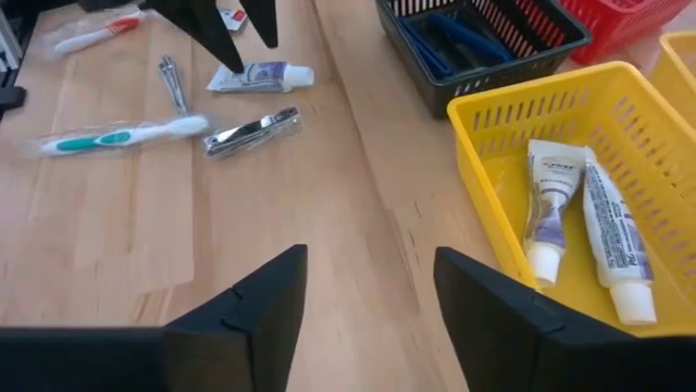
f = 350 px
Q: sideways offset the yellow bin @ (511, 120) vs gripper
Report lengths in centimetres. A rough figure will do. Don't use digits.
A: ten centimetres right
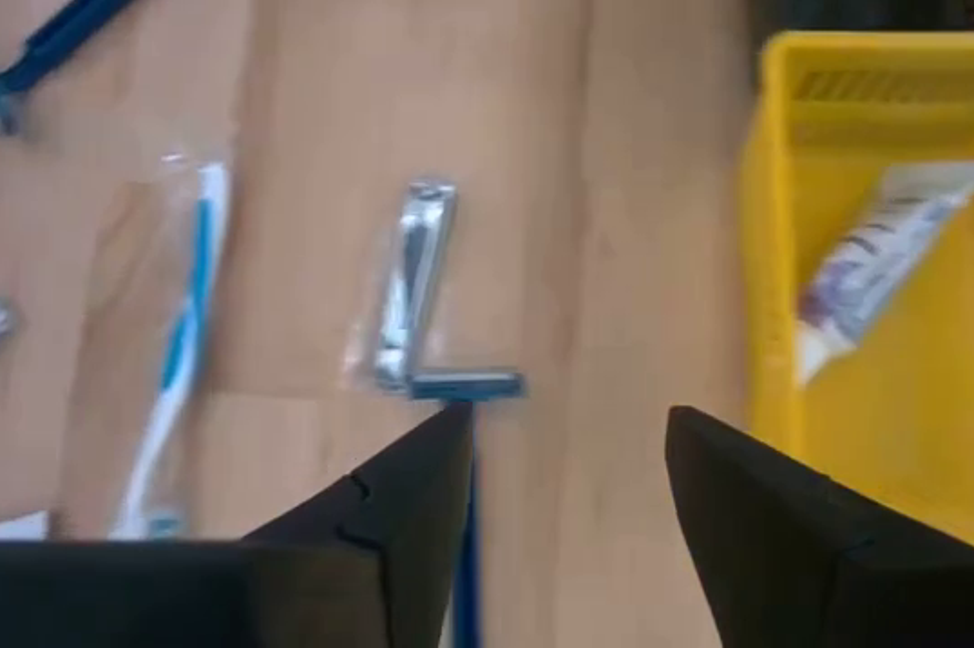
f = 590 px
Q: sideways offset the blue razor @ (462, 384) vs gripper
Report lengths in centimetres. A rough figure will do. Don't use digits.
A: three centimetres left
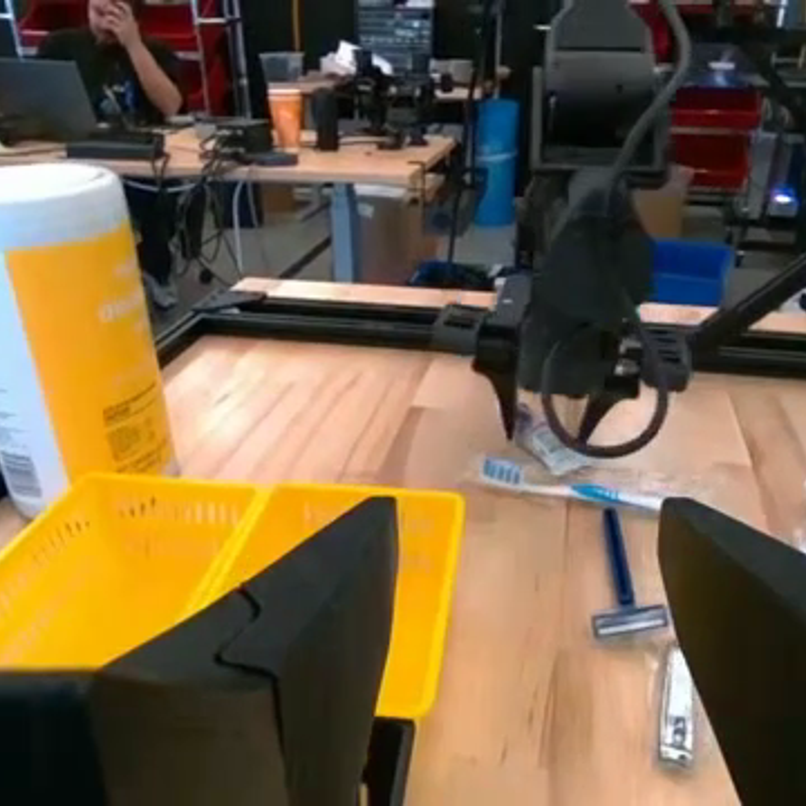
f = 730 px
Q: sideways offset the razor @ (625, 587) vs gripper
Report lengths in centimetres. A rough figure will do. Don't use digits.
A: eight centimetres right
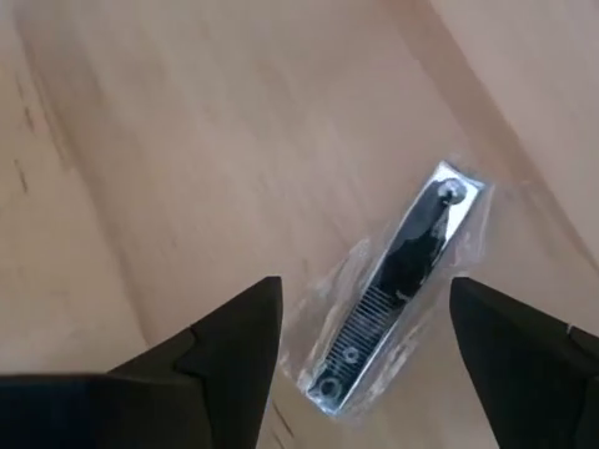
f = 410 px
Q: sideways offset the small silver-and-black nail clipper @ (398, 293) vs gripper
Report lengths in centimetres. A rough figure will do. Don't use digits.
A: one centimetre right
